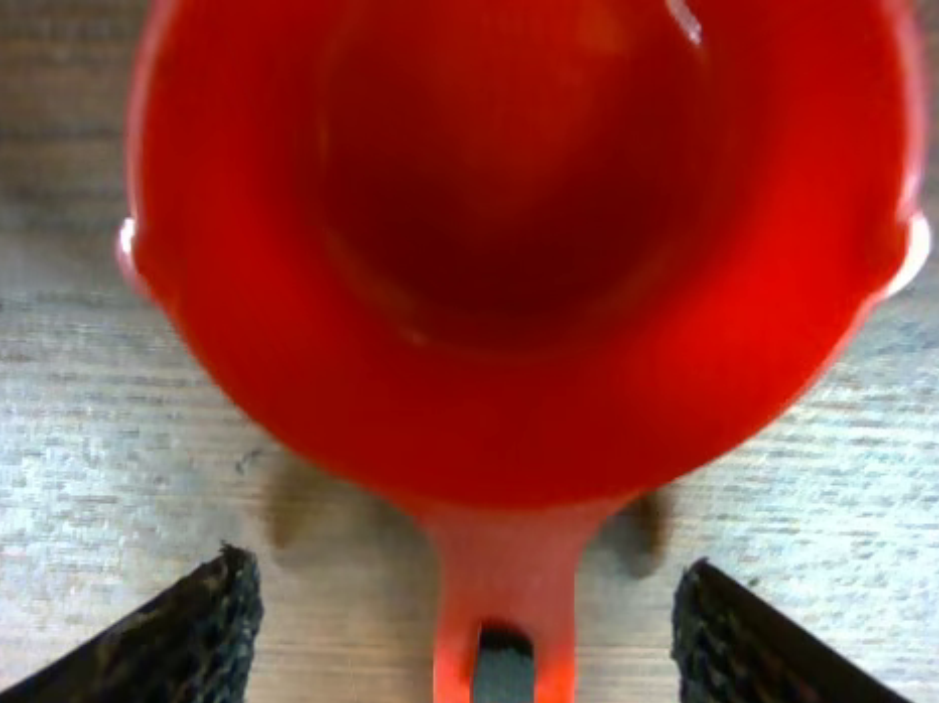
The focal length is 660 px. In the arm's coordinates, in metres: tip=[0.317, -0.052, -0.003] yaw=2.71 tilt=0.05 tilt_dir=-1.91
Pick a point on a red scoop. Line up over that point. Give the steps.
Red scoop: at (528, 230)
Spot straight below the gripper: (472, 595)
Gap right in the picture: about 0.006 m
Gap up in the picture: about 0.052 m
Picture right, in the arm's axes = (cos(yaw), sin(yaw)) = (cos(2.71), sin(2.71)) = (-0.908, 0.418)
Picture up, in the arm's axes = (-sin(yaw), cos(yaw)) = (-0.418, -0.908)
Move = gap right * picture right + gap up * picture up = 0.006 * (-0.908, 0.418) + 0.052 * (-0.418, -0.908) = (-0.027, -0.045) m
Target = tip + move = (0.317, -0.052) + (-0.027, -0.045) = (0.290, -0.097) m
Length of the move = sqrt((-0.027)^2 + (-0.045)^2) = 0.052 m
Lined up to begin with (within 0.02 m)? 0.052 >= 0.02, so no
